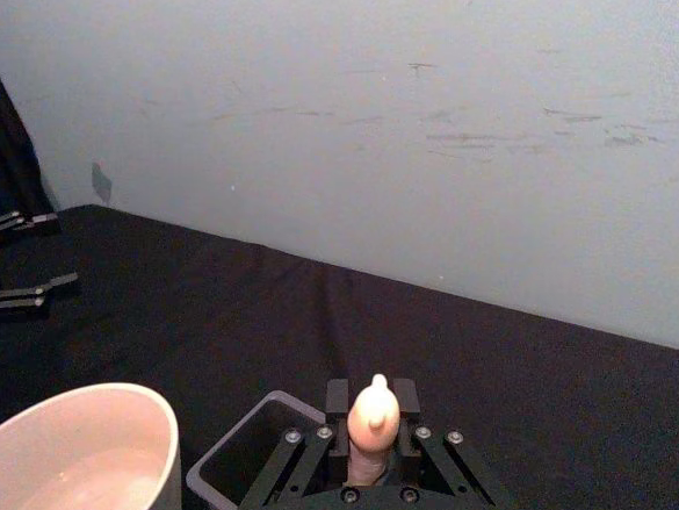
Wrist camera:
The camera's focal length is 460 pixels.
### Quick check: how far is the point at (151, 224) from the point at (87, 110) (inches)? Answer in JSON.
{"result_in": 7.8}

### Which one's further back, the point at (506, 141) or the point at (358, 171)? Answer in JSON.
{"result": "point at (358, 171)"}

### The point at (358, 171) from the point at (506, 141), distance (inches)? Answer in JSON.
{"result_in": 6.1}

